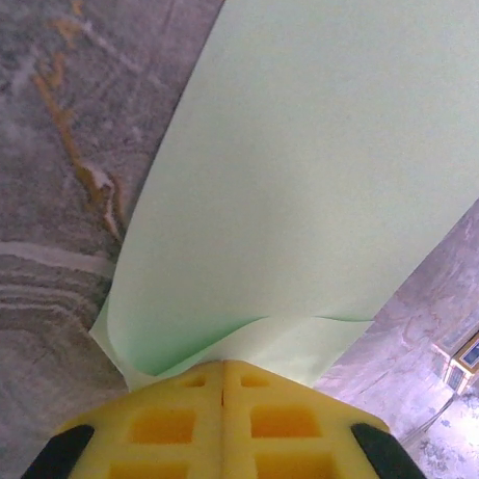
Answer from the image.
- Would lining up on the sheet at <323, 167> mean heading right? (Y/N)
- Y
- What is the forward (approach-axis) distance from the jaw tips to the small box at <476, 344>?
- about 7.6 in
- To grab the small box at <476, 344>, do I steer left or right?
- right
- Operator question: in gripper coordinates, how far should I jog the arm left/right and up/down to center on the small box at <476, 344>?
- right: 8.3 in / down: 6.1 in
